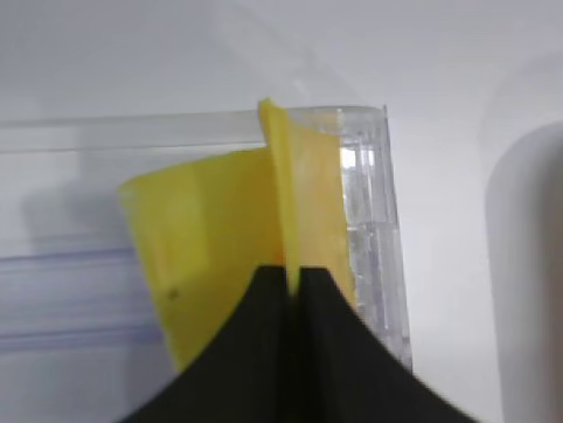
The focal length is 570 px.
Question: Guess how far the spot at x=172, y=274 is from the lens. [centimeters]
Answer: around 12.5 cm

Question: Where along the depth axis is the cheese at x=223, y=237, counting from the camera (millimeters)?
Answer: around 127 mm

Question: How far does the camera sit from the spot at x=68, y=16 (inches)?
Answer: around 8.2 in

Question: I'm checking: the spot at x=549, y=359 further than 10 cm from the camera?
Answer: yes

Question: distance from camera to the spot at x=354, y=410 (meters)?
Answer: around 0.068 m

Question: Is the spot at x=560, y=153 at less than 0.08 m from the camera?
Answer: no

